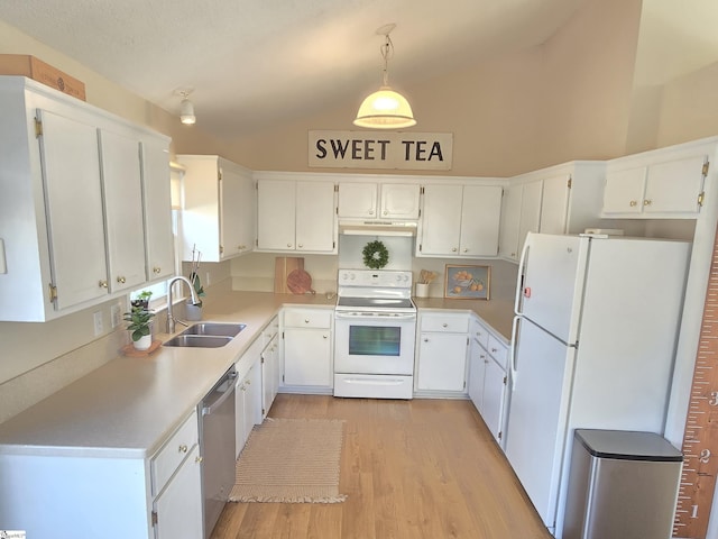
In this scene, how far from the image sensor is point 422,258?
168 inches

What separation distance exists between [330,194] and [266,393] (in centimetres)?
193

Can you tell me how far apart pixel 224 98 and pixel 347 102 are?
1.54 metres

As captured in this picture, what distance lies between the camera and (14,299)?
1.33 meters

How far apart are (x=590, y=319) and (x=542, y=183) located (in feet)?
4.58

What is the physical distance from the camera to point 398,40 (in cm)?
278

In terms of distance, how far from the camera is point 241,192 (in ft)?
11.7

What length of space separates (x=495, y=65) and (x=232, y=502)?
14.5 ft

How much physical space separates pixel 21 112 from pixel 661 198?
2.78 m

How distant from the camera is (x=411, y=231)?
388 cm

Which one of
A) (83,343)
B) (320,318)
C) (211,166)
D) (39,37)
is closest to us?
(39,37)

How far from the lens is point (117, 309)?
225cm

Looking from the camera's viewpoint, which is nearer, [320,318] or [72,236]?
[72,236]

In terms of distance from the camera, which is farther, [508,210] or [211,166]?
[508,210]

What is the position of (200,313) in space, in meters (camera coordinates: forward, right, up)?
(3.01, -1.22, -0.34)

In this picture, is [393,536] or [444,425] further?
[444,425]

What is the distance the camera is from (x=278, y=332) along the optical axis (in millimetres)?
3672

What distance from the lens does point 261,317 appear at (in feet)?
10.6

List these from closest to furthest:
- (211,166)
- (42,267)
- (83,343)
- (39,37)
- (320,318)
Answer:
(42,267), (39,37), (83,343), (211,166), (320,318)

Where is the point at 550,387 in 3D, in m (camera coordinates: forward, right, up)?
(2.21, 1.08, -0.67)

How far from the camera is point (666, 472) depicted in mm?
1892

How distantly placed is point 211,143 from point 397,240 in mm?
2076

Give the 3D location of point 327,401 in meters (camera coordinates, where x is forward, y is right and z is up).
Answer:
(3.72, -0.30, -1.25)
